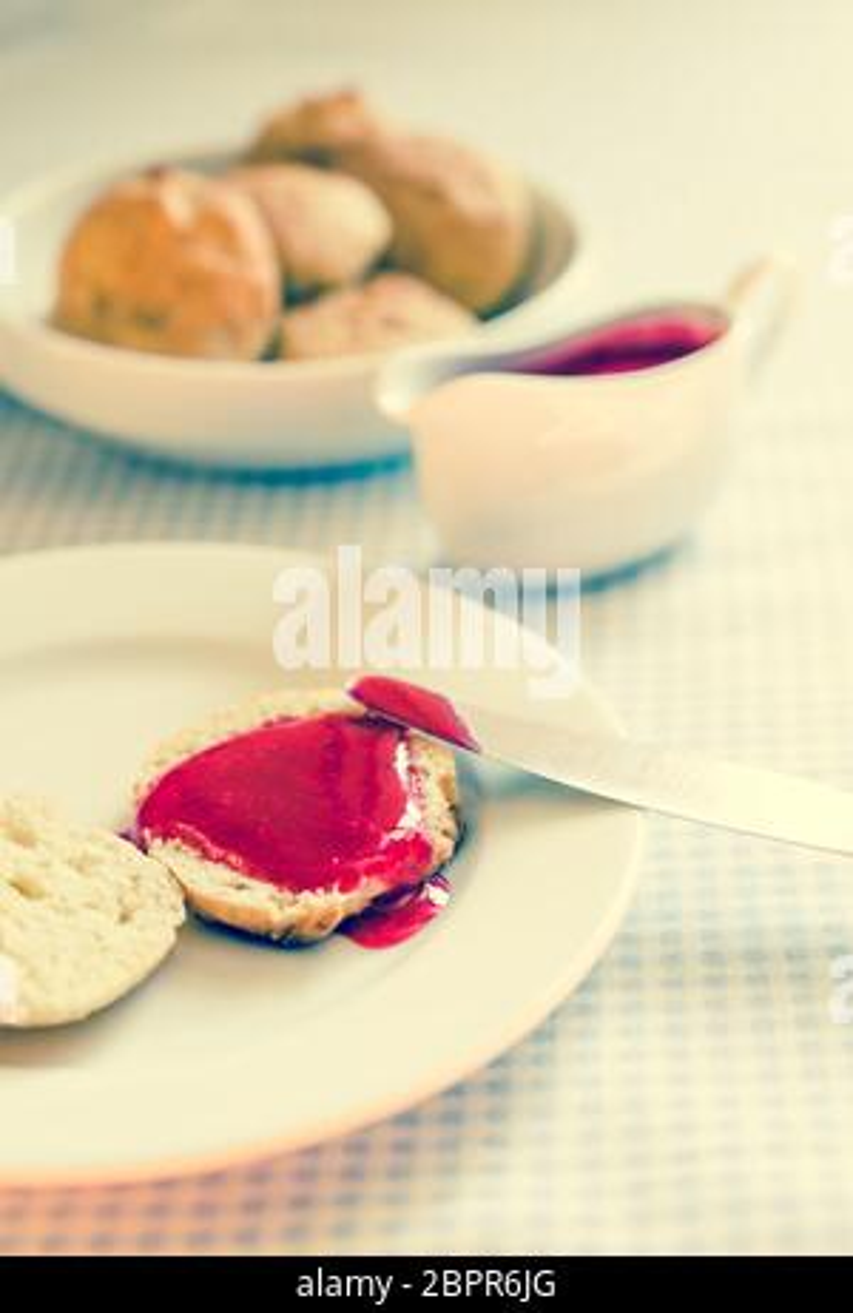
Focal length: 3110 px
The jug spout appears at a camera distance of 81.0cm.
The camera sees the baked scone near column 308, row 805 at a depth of 66.3cm.
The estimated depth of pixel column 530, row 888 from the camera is 64.3cm.
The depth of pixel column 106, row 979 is 62.3cm.
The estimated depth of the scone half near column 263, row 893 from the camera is 64.4cm.
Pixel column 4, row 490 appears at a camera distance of 87.5cm.
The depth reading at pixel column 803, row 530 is 83.6cm.
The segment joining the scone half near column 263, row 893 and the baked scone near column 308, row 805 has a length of 2.7cm.
